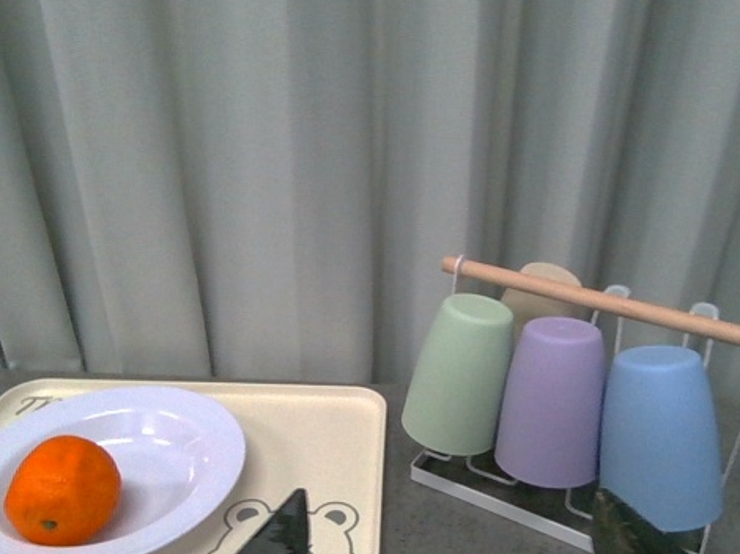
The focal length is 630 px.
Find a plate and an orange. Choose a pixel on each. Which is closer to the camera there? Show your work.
Plate: at (172, 439), depth ≈ 57.5 cm
Orange: at (63, 494), depth ≈ 42.9 cm
Depths: 42.9 < 57.5
Closer to the camera: orange
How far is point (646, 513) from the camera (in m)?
0.41
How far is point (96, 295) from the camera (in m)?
0.65
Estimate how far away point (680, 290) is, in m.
0.62
